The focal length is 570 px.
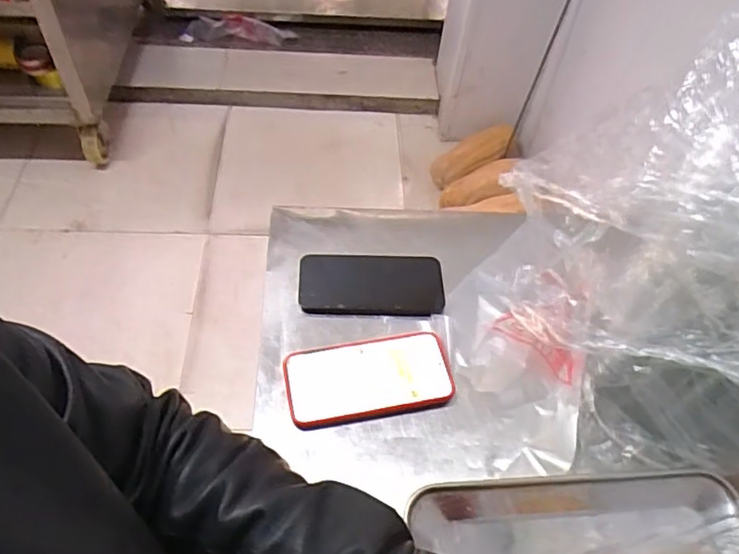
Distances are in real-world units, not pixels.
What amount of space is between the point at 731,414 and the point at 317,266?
0.417 meters

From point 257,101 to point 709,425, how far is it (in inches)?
69.37

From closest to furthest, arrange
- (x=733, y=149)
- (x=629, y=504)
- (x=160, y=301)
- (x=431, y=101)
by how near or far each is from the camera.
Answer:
(x=733, y=149) → (x=629, y=504) → (x=160, y=301) → (x=431, y=101)

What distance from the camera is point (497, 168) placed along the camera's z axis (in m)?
1.643

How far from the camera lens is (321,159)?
176.5 centimetres

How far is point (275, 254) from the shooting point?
648 millimetres

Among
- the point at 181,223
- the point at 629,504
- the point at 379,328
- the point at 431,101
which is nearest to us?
the point at 629,504

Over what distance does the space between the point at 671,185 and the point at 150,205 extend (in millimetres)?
1637

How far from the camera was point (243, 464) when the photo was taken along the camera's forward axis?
31.4 centimetres

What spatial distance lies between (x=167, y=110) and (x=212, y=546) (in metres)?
1.893

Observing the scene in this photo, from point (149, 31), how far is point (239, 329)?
125.2 centimetres

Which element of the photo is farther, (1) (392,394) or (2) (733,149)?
(1) (392,394)

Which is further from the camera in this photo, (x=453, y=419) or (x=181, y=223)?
(x=181, y=223)

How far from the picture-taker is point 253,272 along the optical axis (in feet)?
5.133

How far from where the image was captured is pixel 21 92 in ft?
5.218

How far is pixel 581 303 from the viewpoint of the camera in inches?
18.33

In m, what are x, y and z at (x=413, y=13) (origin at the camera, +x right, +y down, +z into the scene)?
(0.164, -0.989, 2.133)

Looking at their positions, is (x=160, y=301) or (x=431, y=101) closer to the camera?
(x=160, y=301)

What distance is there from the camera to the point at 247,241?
1649 millimetres

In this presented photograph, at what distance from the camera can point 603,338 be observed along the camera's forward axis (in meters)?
0.425

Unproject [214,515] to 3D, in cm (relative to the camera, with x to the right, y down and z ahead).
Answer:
(-7.9, 12.2, 29.1)

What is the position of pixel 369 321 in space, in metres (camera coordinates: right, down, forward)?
(0.000, 0.048, 0.610)

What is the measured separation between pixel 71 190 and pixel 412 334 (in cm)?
150.2
